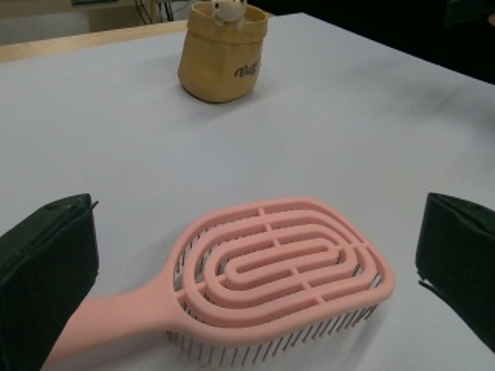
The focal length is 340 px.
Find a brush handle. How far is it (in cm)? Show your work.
Position in the image: (119, 316)
Edge pixels: (102, 297), (113, 340)
Size in pixels = √((113 - 102)² + (340 - 297)²) = 44 px
Actual size ≈ 1.8 cm
Depth = focal length · actual size / size in pixels = 340 · 1.8 / 44 = 13.9 cm
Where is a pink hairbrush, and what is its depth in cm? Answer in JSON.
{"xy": [274, 275], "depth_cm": 15.6}
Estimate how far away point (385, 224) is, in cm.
23.9
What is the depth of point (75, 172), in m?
0.235
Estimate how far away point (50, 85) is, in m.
0.318
